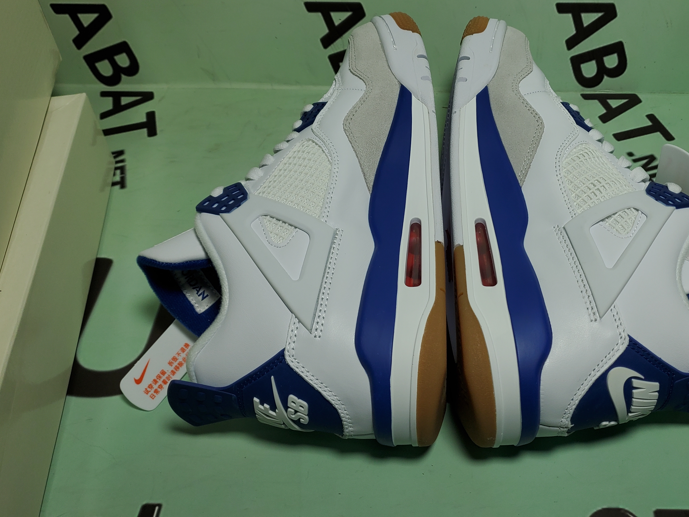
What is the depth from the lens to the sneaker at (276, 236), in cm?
41.1
